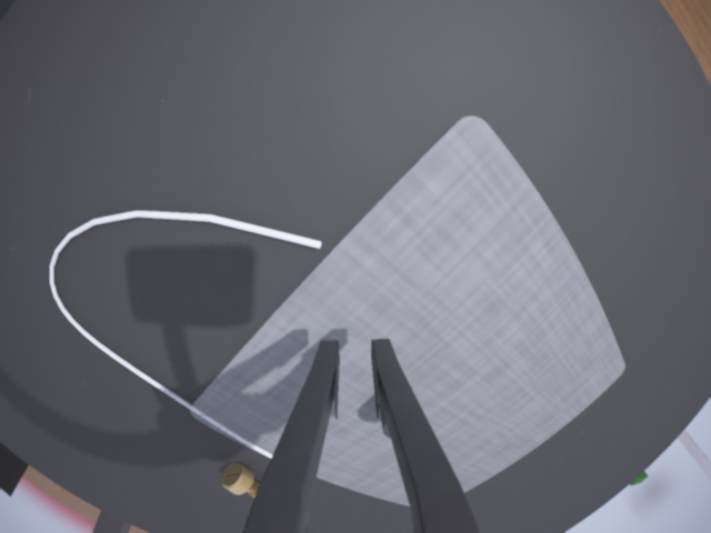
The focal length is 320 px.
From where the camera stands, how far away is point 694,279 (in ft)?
0.69

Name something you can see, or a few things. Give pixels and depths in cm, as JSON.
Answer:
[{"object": "bolt", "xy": [239, 480], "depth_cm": 22.6}]

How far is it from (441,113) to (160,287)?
0.631ft

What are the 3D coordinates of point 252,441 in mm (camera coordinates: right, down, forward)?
(-87, 149, 232)

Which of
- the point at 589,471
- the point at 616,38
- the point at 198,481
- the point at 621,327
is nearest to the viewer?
the point at 616,38

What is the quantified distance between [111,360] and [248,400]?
0.12 meters

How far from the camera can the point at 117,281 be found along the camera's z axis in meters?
0.17

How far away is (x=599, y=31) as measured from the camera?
12.2cm

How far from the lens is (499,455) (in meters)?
0.27

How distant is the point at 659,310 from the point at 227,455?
1.493 ft

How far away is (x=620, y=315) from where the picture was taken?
21.2cm

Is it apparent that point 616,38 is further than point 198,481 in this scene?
No

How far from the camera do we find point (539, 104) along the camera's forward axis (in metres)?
0.14

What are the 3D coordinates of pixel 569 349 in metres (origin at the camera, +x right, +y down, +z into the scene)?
(0.178, 0.069, 0.216)

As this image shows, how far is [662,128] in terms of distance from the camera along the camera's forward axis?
0.15 m

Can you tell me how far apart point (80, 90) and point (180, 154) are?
9.1cm

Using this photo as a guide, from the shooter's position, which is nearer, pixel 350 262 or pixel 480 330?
pixel 350 262

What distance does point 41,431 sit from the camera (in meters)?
0.25
